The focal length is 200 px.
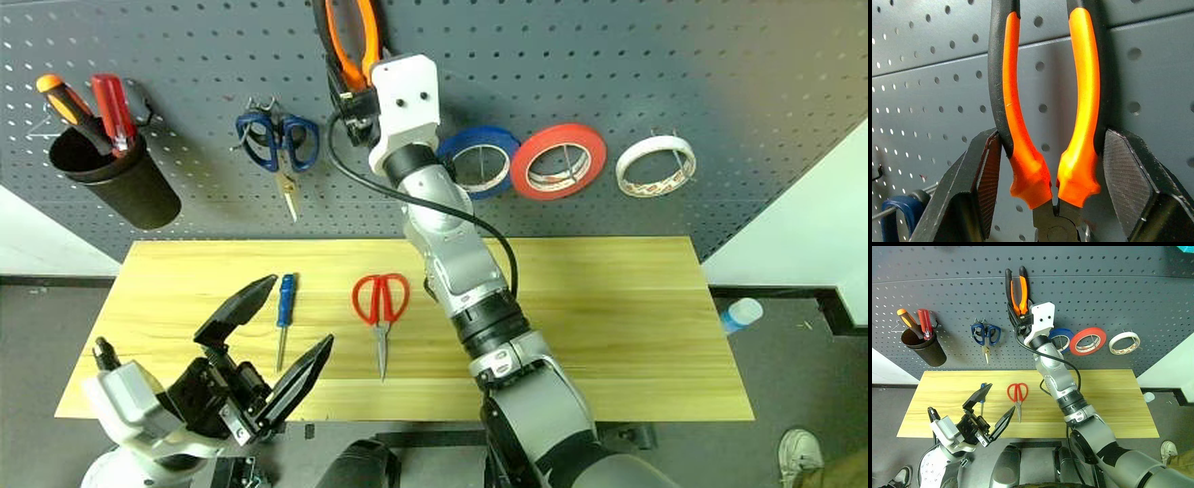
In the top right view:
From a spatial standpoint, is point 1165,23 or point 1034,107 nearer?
point 1165,23

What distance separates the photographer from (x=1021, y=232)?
14.2 cm

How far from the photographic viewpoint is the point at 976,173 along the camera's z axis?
0.210 feet

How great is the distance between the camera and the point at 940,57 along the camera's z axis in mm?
152

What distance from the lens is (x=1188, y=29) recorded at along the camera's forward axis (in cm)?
8.0

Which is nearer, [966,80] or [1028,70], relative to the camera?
[1028,70]

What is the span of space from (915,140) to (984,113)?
0.10 meters

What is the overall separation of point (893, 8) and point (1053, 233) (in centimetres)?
21.6

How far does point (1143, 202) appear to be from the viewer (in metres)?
0.06

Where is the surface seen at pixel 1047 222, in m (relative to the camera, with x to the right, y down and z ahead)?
(0.008, 0.048, 0.091)

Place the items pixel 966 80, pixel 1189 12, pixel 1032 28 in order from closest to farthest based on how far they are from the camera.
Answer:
1. pixel 1189 12
2. pixel 1032 28
3. pixel 966 80

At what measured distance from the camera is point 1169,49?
83 millimetres

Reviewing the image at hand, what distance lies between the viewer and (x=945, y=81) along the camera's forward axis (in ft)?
0.51

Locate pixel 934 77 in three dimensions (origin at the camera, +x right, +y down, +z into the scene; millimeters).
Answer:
(-80, -35, 161)

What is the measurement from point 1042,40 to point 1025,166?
0.07 metres

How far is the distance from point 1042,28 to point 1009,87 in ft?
0.16

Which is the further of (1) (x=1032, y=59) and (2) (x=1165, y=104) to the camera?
(1) (x=1032, y=59)

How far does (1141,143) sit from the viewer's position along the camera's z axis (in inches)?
2.88

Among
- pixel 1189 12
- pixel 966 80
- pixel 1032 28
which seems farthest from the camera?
pixel 966 80

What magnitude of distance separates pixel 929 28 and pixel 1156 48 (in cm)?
15.7

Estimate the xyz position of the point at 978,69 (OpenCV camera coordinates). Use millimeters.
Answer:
(-36, -35, 135)

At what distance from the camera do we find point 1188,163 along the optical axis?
87 mm

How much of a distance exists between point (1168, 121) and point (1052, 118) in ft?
0.18
